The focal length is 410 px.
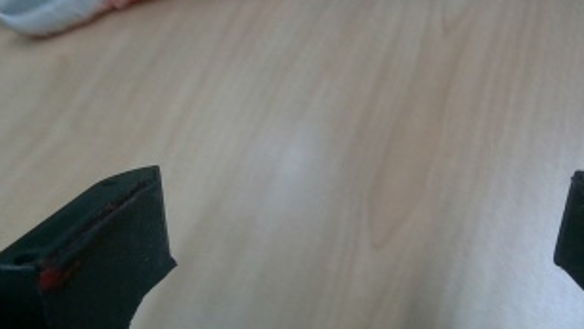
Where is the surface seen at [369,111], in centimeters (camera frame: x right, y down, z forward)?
(3.9, -2.6, 20.4)

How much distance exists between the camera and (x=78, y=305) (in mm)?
65

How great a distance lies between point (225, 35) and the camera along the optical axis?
0.829ft

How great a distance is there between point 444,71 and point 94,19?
0.747ft

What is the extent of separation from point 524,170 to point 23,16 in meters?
0.297

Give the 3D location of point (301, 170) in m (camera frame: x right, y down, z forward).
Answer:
(0.005, 0.003, 0.196)

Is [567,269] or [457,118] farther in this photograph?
[457,118]

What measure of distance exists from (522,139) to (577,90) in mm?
40

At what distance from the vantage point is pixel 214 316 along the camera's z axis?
17.0cm

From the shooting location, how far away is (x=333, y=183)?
7.41 inches

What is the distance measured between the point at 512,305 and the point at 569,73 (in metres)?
0.119

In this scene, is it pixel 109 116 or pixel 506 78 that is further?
pixel 109 116

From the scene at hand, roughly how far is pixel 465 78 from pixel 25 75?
26.3cm

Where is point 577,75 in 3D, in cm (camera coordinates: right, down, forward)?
(13.9, -4.4, 19.0)

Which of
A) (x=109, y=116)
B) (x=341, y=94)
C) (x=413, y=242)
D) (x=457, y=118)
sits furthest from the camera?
(x=109, y=116)

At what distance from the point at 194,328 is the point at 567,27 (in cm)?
23.2

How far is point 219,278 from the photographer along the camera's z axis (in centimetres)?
17.8

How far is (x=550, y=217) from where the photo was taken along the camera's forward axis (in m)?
0.160

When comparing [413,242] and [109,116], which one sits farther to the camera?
[109,116]

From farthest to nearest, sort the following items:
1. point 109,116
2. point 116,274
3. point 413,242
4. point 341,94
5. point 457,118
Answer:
point 109,116 → point 341,94 → point 457,118 → point 413,242 → point 116,274

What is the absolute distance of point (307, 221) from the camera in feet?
0.597

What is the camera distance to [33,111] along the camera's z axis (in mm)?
253

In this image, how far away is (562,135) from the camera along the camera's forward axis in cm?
17.6
